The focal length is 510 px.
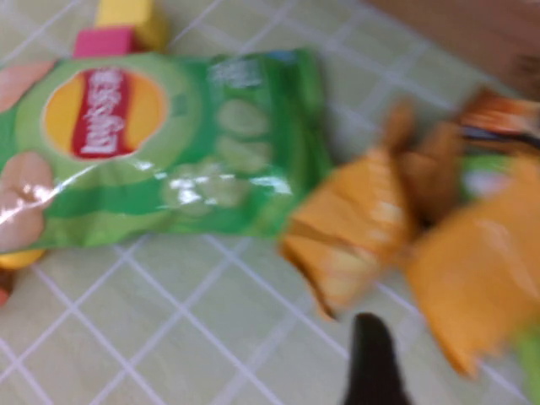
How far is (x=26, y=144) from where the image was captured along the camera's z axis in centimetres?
25.6

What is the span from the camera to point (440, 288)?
22.6cm

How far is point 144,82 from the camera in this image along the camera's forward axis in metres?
0.273

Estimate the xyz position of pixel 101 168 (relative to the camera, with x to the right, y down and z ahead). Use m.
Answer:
(-0.081, -0.022, 0.250)

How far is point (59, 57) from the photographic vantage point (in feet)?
1.252

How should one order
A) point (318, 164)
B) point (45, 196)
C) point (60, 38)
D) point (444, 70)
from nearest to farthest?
1. point (45, 196)
2. point (318, 164)
3. point (444, 70)
4. point (60, 38)

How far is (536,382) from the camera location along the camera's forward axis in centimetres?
23.4

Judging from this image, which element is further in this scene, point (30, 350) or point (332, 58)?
point (332, 58)

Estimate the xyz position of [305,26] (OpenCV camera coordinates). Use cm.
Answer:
(2.7, -13.4, 36.7)

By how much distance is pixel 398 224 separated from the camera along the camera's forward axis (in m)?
0.234

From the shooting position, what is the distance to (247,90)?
28.2 cm

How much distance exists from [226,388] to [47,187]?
132 mm

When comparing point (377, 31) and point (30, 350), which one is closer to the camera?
point (30, 350)

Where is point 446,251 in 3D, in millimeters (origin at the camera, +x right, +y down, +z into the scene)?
(79, 17, 228)

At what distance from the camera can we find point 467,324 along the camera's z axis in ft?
0.715

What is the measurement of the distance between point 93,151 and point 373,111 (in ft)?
0.570

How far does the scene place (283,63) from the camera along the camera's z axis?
1.042 ft

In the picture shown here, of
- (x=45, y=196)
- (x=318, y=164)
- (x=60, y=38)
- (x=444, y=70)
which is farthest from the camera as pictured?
(x=60, y=38)

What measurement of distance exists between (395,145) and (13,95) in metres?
0.207

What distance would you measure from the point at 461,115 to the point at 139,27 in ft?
0.686

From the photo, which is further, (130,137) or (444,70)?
(444,70)

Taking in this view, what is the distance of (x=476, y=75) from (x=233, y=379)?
24.0cm

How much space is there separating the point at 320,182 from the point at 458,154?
7.5cm
